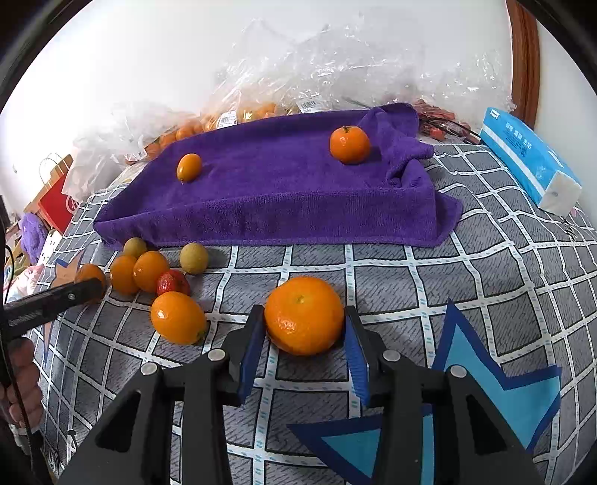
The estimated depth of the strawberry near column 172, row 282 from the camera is 136 mm.
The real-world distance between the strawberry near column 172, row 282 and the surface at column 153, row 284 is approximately 24 mm.
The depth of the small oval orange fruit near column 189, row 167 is 247 mm.
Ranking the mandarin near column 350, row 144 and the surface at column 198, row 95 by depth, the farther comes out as the surface at column 198, row 95.
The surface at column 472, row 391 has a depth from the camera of 50 mm.
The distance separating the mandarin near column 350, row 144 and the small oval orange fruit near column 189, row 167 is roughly 192 mm.
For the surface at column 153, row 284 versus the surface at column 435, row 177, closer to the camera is the surface at column 153, row 284.
